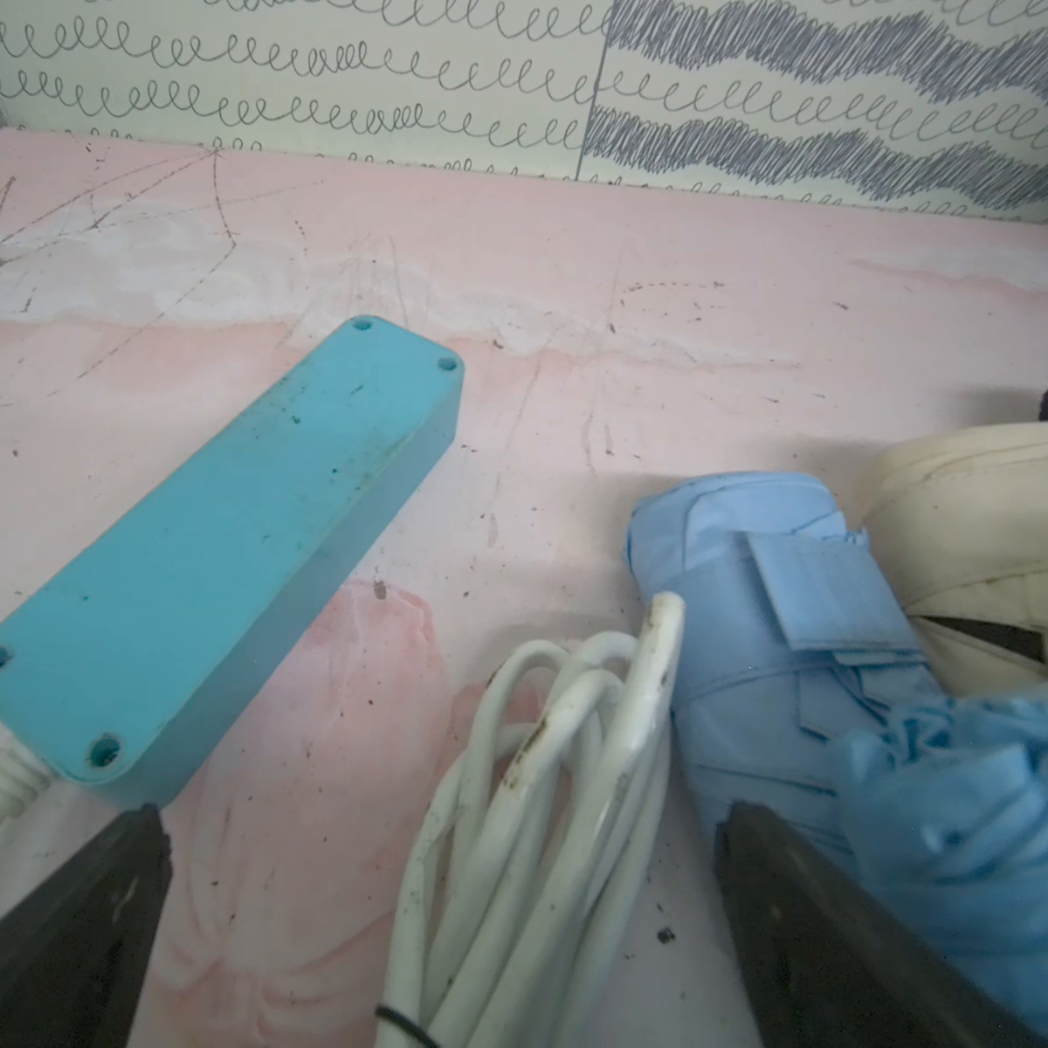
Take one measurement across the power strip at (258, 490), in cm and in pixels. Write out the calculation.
Actual size ≈ 15.2 cm
Opposite edges: (44, 761), (391, 323)
Size in pixels = √((391 − 44)² + (761 − 323)²) = 559 px
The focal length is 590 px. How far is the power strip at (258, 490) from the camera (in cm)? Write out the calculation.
Depth = focal length × actual size ÷ size in pixels = 590 × 15.2 ÷ 559 = 16.0 cm
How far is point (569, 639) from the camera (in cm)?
17.5
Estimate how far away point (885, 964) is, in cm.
6.4
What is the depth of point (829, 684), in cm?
13.2
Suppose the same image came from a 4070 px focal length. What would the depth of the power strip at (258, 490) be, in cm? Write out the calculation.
Depth = focal length × actual size ÷ size in pixels = 4070 × 15.2 ÷ 559 = 110.7 cm
